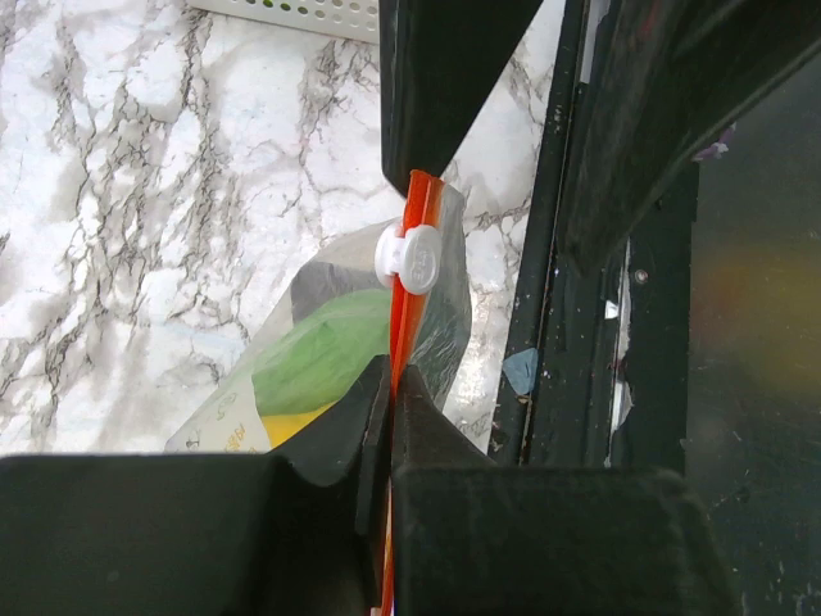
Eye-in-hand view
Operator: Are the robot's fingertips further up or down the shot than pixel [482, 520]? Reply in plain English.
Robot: In the shot, the robot's fingertips appear further up.
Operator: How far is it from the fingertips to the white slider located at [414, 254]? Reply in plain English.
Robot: The distance separating the white slider located at [414, 254] from the fingertips is 1.8 inches.
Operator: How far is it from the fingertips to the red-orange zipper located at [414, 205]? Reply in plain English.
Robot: The distance separating the red-orange zipper located at [414, 205] from the fingertips is 2.2 inches.
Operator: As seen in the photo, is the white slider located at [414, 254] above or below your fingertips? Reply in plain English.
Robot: The white slider located at [414, 254] appears above the fingertips in the photo.
